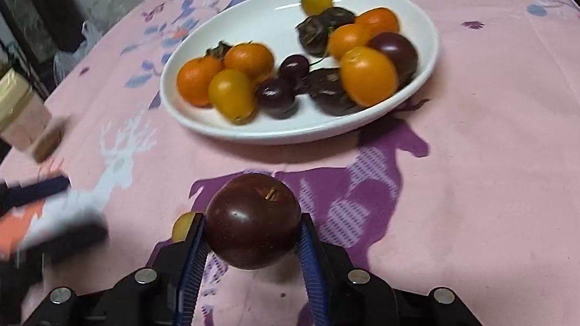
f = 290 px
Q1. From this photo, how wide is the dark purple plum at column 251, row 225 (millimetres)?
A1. ~40 millimetres

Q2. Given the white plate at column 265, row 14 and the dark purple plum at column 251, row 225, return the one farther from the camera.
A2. the white plate

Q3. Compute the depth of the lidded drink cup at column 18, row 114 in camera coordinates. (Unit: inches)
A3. ~11.3 inches

